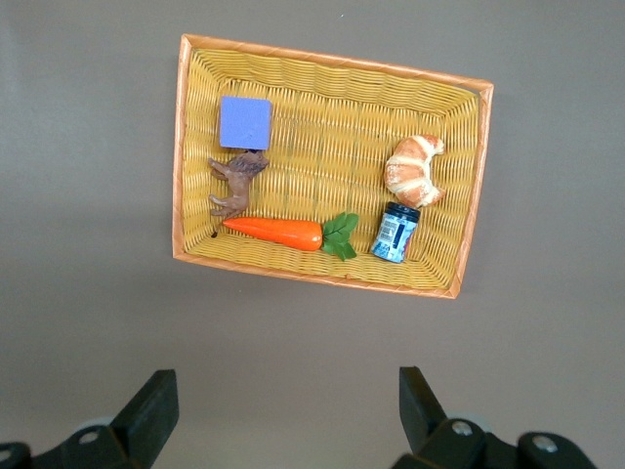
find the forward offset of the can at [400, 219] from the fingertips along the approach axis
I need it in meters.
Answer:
Roughly 0.353 meters.
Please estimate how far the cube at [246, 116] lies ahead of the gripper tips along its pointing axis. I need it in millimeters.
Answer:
Roughly 324 millimeters.
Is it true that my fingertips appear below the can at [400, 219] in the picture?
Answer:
Yes.
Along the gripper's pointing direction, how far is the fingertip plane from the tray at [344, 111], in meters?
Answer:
I'd say 0.389 meters.
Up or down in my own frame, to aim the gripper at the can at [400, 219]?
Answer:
To aim directly at the can at [400, 219], the end effector must shift, in its own frame, up.
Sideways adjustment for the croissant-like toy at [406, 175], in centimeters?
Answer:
Close to 13.5 centimeters to the right.
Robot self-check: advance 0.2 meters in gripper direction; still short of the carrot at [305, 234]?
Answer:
Yes
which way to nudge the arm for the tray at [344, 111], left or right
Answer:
Right, as far as I can tell.
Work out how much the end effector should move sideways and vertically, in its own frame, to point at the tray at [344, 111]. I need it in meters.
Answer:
Go 0.056 meters to the right and 0.190 meters up.
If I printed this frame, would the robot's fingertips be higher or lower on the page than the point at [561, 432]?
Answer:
The robot's fingertips are higher in the frame.
